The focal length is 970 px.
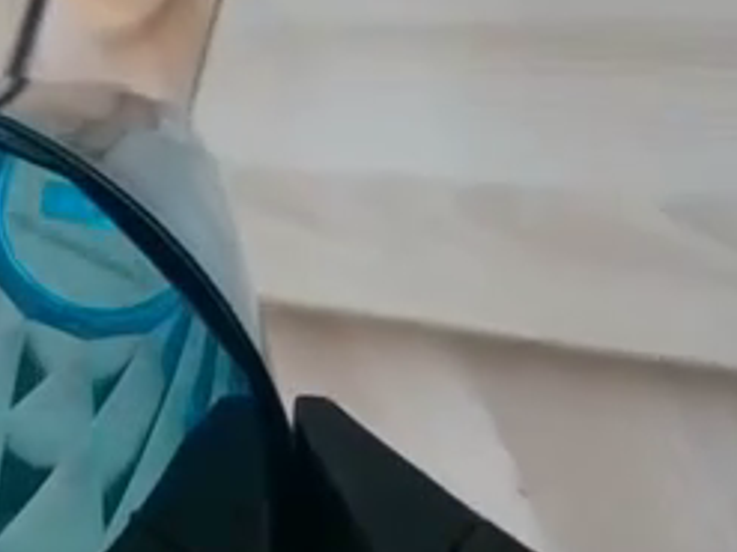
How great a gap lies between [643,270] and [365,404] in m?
0.150

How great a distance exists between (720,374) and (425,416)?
0.429ft

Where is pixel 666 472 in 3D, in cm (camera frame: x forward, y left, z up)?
(44.3, -12.4, -8.5)

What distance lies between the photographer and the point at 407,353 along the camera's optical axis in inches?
19.67

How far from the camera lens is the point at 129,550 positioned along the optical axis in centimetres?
6.8

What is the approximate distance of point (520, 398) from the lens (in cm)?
47.4

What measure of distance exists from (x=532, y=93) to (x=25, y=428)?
36.1 cm

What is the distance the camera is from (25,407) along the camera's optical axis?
0.155 m

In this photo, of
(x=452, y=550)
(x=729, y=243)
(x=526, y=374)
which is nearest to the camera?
(x=452, y=550)

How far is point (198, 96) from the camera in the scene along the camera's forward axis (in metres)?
0.541

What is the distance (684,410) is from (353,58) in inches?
9.14

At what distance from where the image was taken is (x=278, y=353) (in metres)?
0.524

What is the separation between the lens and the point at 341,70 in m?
0.512

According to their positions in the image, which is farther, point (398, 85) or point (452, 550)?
point (398, 85)

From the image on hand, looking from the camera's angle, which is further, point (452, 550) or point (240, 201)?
point (240, 201)

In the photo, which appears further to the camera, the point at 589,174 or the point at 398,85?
the point at 398,85

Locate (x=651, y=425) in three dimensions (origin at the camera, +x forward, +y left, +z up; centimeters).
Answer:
(45.2, -12.1, -6.5)

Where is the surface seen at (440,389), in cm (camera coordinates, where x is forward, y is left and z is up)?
(48.7, -3.2, -5.6)

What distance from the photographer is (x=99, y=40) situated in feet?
2.093

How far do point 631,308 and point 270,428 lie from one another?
13.70 inches

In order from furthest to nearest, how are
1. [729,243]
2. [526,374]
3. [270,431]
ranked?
[526,374] > [729,243] > [270,431]

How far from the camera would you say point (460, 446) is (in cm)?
47.6

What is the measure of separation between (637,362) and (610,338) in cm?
4.5
